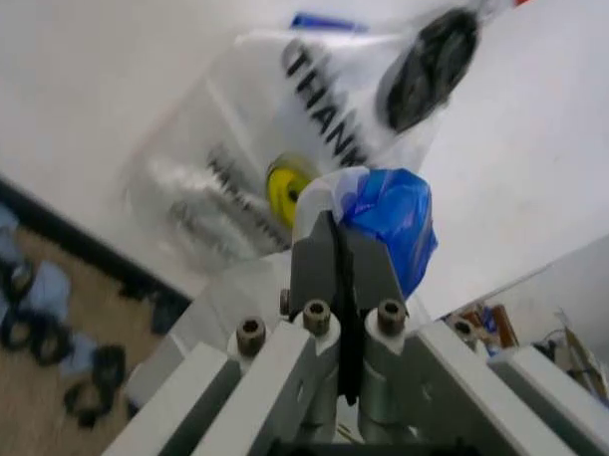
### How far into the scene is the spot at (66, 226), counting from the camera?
Approximately 48.9 centimeters.

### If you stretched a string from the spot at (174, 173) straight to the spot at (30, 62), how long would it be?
Approximately 17.2 centimeters.

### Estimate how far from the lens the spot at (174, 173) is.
Approximately 39.1 centimeters.

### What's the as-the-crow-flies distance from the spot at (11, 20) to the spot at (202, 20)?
Approximately 19.1 centimeters.

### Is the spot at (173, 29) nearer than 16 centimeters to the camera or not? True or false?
False.

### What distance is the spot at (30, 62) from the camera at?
Approximately 35.3 centimeters.

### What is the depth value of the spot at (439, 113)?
Approximately 39.2 centimeters.

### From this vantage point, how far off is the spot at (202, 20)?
Approximately 34.1 centimeters.

